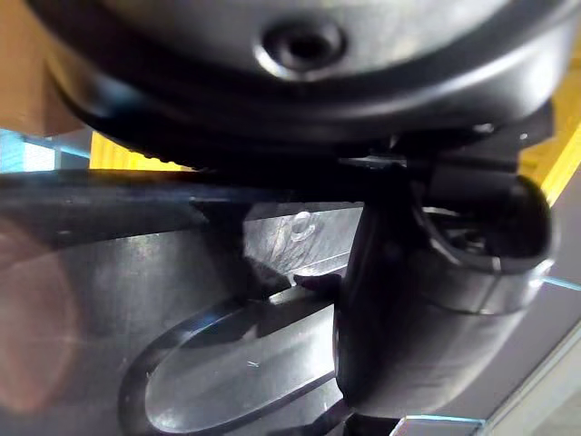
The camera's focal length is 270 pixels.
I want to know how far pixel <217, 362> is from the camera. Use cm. 8.4 centimeters
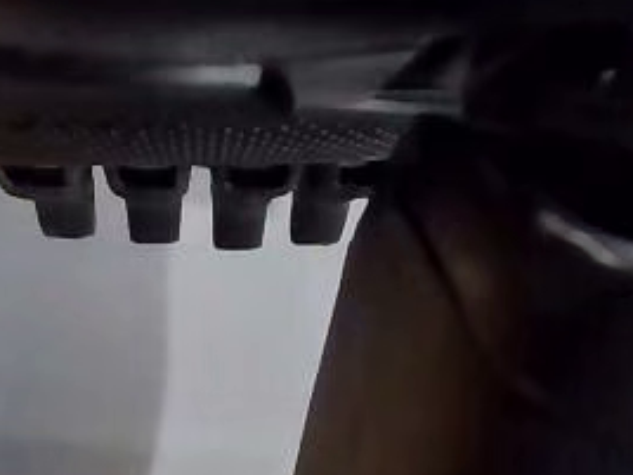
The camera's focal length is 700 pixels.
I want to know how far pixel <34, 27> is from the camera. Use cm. 4.9 centimeters
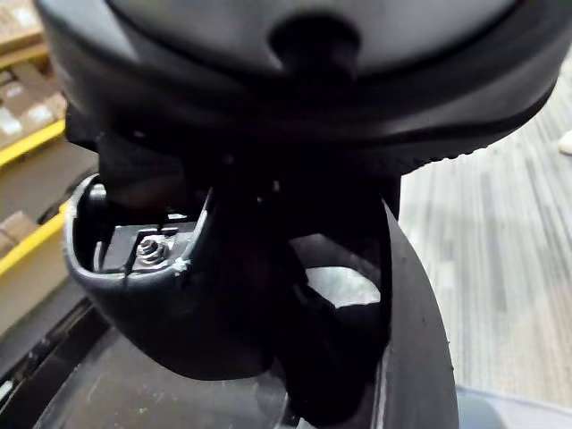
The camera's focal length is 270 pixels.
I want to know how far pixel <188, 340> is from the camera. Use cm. 6.0 centimeters
